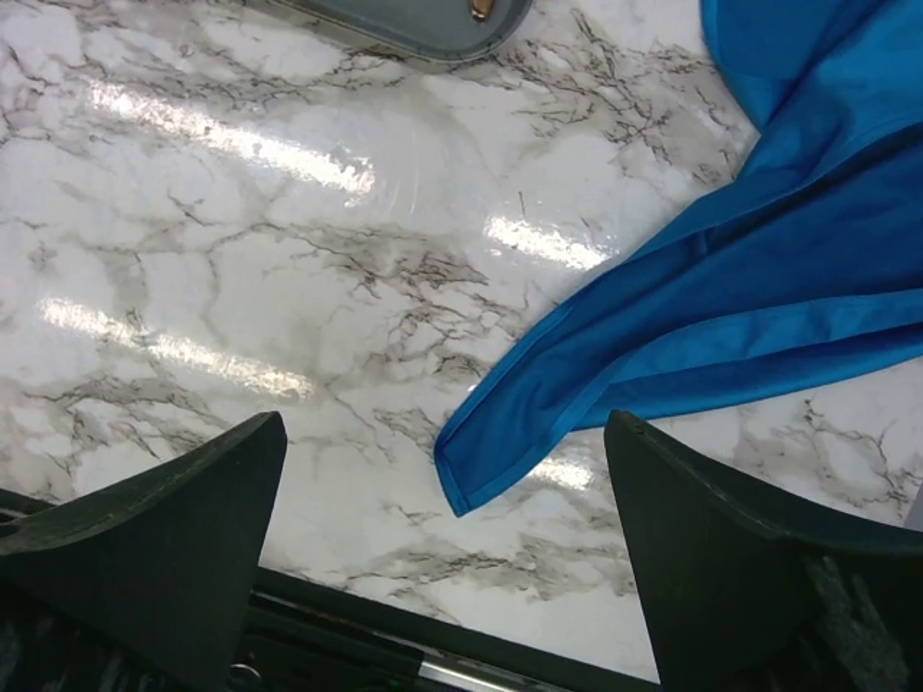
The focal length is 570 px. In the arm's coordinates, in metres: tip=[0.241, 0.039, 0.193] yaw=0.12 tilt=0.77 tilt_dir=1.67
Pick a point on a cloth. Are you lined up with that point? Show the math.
Cloth: at (780, 287)
Spot straight below the gripper: (451, 352)
Offset right in the picture ≈ 0.186 m
Offset up in the picture ≈ 0.035 m
Picture right, in the arm's axes = (cos(yaw), sin(yaw)) = (cos(0.12), sin(0.12)) = (0.993, 0.120)
Picture up, in the arm's axes = (-sin(yaw), cos(yaw)) = (-0.120, 0.993)
Move = offset right × picture right + offset up × picture up = 0.186 × (0.993, 0.120) + 0.035 × (-0.120, 0.993) = (0.180, 0.057) m
New position = tip + move = (0.241, 0.039) + (0.180, 0.057) = (0.421, 0.096) m
Distance to move = √(0.180² + 0.057²) = 0.189 m
Lined up (within 0.02 m)? 0.189 ≥ 0.02, so no
